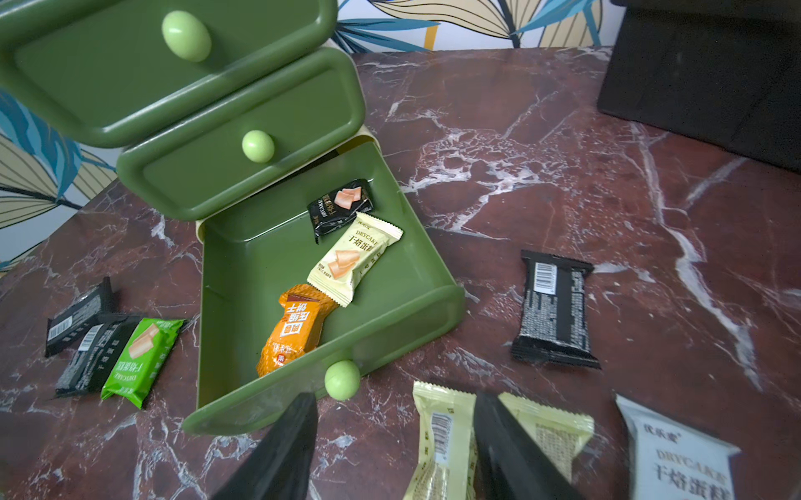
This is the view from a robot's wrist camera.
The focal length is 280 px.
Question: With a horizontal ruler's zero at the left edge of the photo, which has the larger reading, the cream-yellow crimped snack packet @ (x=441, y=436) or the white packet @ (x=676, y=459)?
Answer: the white packet

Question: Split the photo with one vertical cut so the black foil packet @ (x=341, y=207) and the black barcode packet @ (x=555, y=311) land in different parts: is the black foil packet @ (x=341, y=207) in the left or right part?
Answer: left

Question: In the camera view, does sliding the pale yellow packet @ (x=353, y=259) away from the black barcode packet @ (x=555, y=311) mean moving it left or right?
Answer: left

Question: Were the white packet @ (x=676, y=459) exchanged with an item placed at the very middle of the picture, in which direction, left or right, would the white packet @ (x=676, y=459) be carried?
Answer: left

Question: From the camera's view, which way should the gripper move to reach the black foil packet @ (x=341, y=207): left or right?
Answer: left

